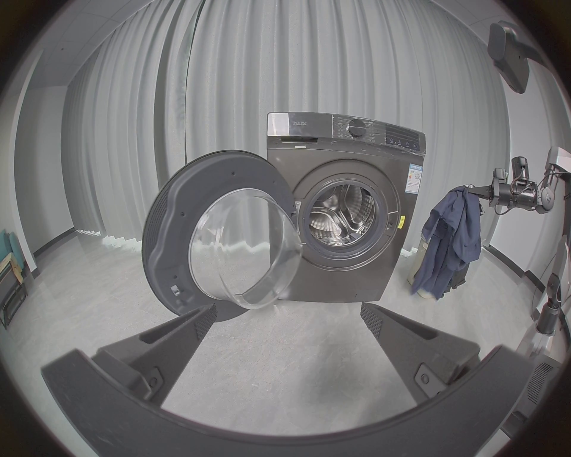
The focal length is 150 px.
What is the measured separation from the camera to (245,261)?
40.4cm

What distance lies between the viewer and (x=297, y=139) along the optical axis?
1.544 feet

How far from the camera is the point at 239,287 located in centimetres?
40.2

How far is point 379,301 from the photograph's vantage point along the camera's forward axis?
2.445ft

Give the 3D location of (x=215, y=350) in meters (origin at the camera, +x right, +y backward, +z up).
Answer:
(-0.289, -0.500, -0.514)

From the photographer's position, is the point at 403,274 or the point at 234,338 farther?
the point at 403,274

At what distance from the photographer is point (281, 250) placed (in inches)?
18.14

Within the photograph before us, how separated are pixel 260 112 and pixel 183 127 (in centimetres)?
56.8

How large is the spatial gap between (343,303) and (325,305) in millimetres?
98

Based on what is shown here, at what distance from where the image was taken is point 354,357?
481 millimetres

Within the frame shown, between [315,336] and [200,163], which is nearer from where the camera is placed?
[200,163]

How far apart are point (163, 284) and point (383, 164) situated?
704mm

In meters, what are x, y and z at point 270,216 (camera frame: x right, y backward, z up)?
(-0.040, -0.417, 0.031)

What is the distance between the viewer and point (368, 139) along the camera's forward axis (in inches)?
16.99

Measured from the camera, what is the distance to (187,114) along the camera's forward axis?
82.5 centimetres

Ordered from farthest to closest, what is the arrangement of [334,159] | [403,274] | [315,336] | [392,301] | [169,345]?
[403,274] > [392,301] > [315,336] > [334,159] > [169,345]

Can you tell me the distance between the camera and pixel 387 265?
626 mm

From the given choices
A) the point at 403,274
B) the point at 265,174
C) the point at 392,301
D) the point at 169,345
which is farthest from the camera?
the point at 403,274

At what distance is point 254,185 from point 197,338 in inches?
12.98

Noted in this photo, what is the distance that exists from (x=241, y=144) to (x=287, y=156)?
25.28 inches

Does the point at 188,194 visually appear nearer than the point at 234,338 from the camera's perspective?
Yes

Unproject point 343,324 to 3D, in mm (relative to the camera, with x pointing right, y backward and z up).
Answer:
(280, -635, -466)

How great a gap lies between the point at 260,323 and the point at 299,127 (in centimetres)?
81.8
